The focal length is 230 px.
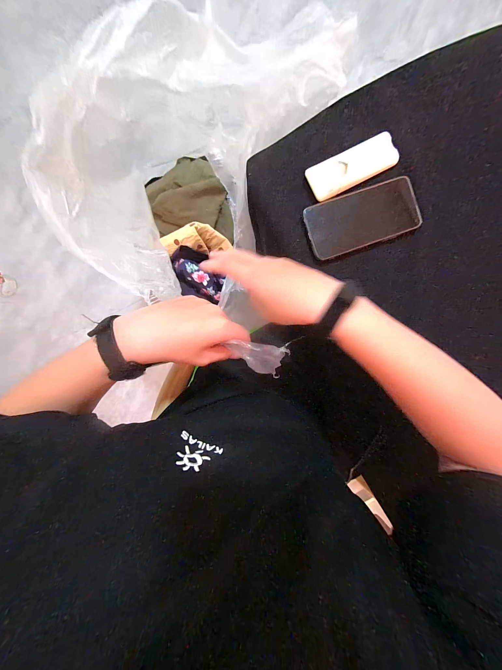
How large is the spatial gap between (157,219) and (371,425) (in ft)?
2.463

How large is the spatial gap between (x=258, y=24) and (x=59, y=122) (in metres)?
1.406

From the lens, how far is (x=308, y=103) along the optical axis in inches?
13.10

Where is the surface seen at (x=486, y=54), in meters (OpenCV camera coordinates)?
(0.354, -0.420, 0.352)

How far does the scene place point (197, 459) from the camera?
0.204 m

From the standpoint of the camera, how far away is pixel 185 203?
0.722 m

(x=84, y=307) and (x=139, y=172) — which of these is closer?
(x=139, y=172)

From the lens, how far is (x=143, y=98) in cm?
46.5

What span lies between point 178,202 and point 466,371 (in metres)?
0.775

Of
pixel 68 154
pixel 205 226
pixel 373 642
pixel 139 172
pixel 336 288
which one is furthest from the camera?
pixel 139 172

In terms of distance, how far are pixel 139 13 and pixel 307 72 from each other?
0.209 meters

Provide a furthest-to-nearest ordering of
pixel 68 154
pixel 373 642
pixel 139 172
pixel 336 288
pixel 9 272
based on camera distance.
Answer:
pixel 9 272 > pixel 139 172 > pixel 68 154 > pixel 373 642 > pixel 336 288

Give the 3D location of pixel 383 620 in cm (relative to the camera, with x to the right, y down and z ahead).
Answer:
(15.8, 34.1, 28.1)

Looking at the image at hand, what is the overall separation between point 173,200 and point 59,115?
0.412 m

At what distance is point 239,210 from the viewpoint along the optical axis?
41.8 cm

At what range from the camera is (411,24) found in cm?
109.1

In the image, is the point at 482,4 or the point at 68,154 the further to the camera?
the point at 482,4

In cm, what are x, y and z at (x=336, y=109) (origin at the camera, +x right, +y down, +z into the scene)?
(12.3, -32.3, 33.8)

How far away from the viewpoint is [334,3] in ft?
3.223

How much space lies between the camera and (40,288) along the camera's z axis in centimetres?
96.7

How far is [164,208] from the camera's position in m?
0.689

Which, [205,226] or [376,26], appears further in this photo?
[376,26]

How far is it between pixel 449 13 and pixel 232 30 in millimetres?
1007
